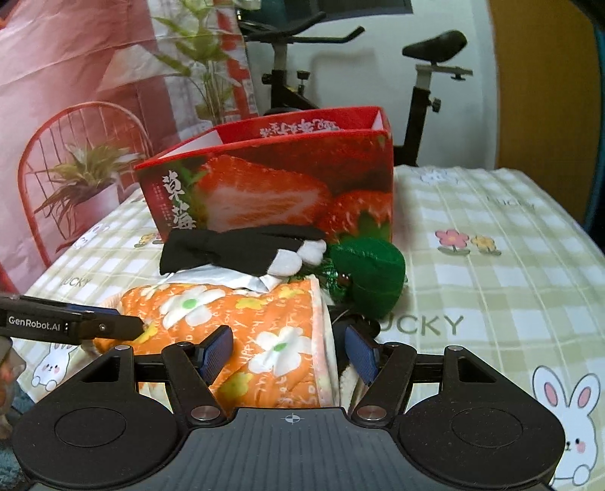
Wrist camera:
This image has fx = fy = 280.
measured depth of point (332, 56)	106.5 cm
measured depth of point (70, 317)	13.0 cm
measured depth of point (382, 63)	97.4 cm
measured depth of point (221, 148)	26.6 cm
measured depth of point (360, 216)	27.1 cm
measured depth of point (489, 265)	23.5 cm
